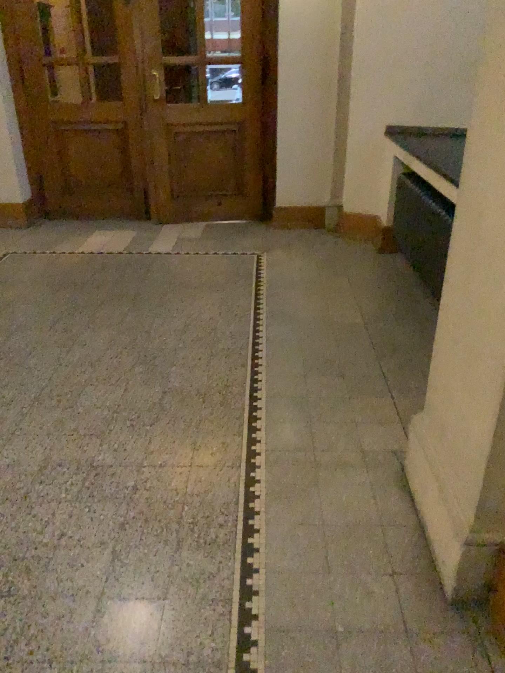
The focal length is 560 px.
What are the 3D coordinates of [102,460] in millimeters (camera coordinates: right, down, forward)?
(-605, 532, 2264)

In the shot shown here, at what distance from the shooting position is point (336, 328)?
3328 millimetres

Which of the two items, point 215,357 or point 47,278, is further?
point 47,278

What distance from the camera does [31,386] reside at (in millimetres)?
2783

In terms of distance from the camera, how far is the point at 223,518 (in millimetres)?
1983

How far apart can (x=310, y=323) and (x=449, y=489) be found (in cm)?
184

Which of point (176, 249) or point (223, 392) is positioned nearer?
point (223, 392)

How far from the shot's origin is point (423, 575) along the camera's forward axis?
5.73ft

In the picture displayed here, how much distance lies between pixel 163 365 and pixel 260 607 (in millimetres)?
1541

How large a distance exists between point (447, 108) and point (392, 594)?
3.65 metres

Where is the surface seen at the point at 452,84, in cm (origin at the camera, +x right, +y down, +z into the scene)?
(148, -181, 411)

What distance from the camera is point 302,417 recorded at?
8.27 ft

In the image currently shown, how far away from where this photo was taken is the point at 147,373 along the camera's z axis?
9.50ft

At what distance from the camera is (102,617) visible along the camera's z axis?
162 cm

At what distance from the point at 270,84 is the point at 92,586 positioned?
440cm

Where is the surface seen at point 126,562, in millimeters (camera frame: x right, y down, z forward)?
(-405, 755, 1801)

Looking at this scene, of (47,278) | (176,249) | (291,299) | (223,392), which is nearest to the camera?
(223,392)

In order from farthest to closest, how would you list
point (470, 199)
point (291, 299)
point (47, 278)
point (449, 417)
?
1. point (47, 278)
2. point (291, 299)
3. point (449, 417)
4. point (470, 199)

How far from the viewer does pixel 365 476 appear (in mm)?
2166

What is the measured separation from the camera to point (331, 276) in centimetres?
411

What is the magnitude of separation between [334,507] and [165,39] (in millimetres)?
4307

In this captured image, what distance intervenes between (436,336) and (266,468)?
0.88 metres

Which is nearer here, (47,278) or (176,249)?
(47,278)
